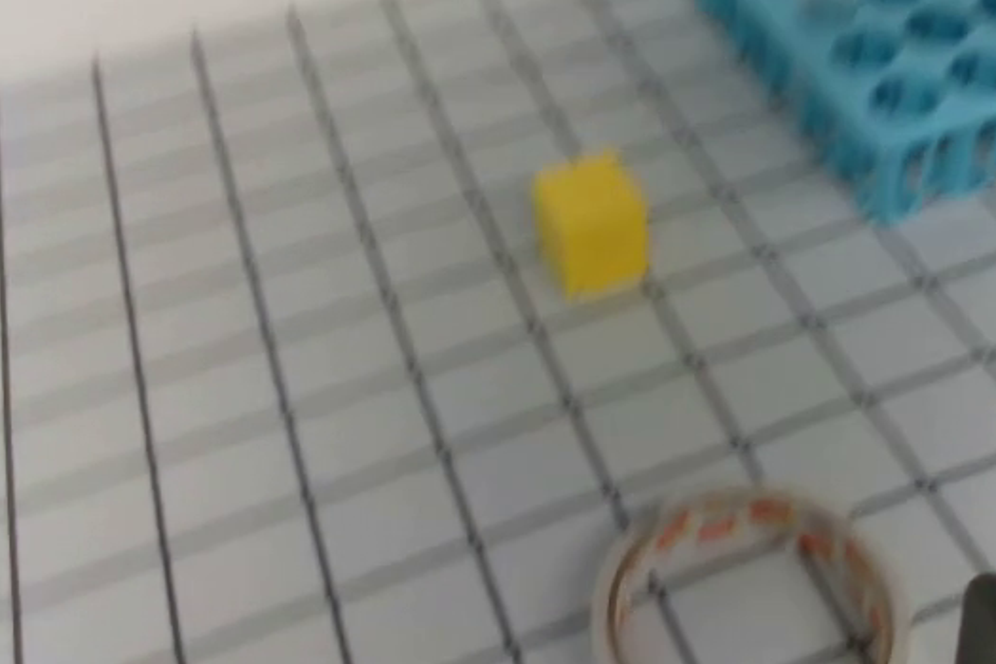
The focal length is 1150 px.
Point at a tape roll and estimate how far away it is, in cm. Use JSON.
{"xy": [714, 524], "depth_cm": 38.8}
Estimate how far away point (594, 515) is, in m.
0.404
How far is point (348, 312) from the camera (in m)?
0.483
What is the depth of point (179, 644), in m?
0.383
